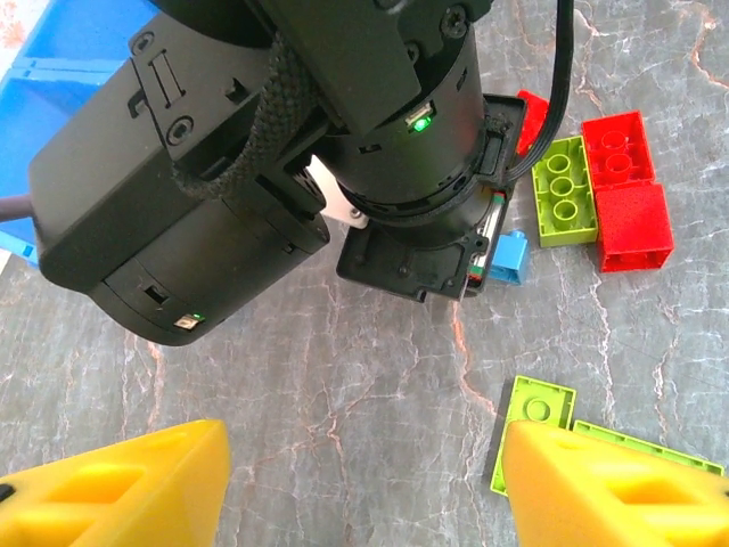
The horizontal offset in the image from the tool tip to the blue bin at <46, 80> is 271 mm left.
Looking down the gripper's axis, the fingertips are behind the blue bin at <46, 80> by 336 mm.
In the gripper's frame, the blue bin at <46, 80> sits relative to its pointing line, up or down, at 56 mm up.
